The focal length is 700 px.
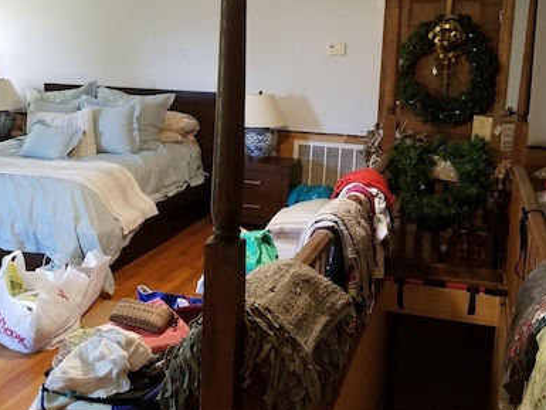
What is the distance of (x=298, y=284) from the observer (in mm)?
1899

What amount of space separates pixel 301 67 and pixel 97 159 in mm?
1802

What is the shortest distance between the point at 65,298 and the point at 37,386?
24.9 inches

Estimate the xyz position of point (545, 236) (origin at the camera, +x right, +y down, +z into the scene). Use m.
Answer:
(0.89, 0.10, 2.28)

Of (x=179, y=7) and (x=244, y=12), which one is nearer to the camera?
(x=244, y=12)

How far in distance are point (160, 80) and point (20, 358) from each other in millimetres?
3145

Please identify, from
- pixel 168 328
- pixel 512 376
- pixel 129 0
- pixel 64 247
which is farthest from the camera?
pixel 129 0

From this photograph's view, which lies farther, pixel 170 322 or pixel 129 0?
pixel 129 0

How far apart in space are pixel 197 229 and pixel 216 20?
1.77 m

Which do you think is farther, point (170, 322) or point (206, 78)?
point (206, 78)

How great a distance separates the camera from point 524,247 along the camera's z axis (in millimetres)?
2818

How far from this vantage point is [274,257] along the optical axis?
3.25 m

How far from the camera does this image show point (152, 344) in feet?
7.66

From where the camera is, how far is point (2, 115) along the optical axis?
19.7 ft

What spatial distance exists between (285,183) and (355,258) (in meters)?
2.73

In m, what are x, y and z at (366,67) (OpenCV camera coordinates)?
(0.73, -1.07, 5.42)

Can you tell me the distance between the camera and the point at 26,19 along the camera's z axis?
6261 mm

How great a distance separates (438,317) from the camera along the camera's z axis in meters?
4.02

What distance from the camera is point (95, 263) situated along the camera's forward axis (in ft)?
13.2

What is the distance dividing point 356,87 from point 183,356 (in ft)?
13.7

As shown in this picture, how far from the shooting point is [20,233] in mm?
4259

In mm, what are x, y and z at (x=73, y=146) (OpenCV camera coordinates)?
(-1435, -418, 4996)

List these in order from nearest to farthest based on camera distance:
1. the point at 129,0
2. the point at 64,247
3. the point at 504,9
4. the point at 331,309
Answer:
the point at 331,309, the point at 64,247, the point at 504,9, the point at 129,0
